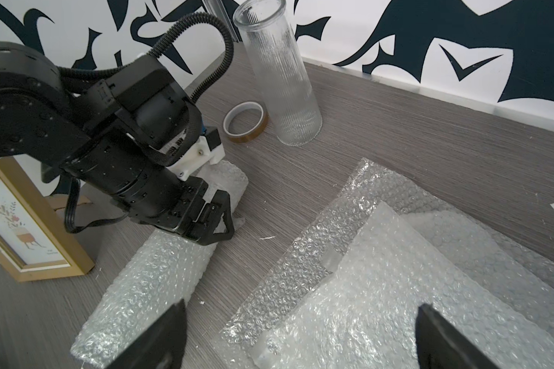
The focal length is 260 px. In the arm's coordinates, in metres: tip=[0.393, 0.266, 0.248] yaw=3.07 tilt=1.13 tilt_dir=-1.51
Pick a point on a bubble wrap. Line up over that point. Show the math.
Bubble wrap: pixel (159, 278)
Going straight down, the gripper lands at: (360, 356)
Gap right in the image: about -0.219 m
Gap up in the image: about 0.068 m
Image right, in the arm's axes = (cos(yaw), sin(yaw)) = (cos(3.07), sin(3.07)) = (-0.997, 0.072)
Image up, in the arm's axes = (-sin(yaw), cos(yaw)) = (-0.072, -0.997)
Move = gap right * image right + gap up * image up = -0.219 * (-0.997, 0.072) + 0.068 * (-0.072, -0.997) = (0.213, -0.084) m
Target = tip + move = (0.393, 0.266) + (0.213, -0.084) = (0.606, 0.182) m
Length of the move = sqrt(0.213^2 + (-0.084)^2) = 0.229 m
Lined up before moving (within 0.02 m)? 0.229 >= 0.02, so no
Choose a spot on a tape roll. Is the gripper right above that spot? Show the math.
Tape roll: pixel (245, 136)
Going straight down, the gripper lands at: (360, 356)
Gap right in the image: about -0.174 m
Gap up in the image: about 0.319 m
Image right, in the arm's axes = (cos(yaw), sin(yaw)) = (cos(3.07), sin(3.07)) = (-0.997, 0.072)
Image up, in the arm's axes = (-sin(yaw), cos(yaw)) = (-0.072, -0.997)
Move = gap right * image right + gap up * image up = -0.174 * (-0.997, 0.072) + 0.319 * (-0.072, -0.997) = (0.151, -0.331) m
Target = tip + move = (0.393, 0.266) + (0.151, -0.331) = (0.544, -0.065) m
Length of the move = sqrt(0.151^2 + (-0.331)^2) = 0.364 m
Lined up (within 0.02 m)? 0.364 >= 0.02, so no
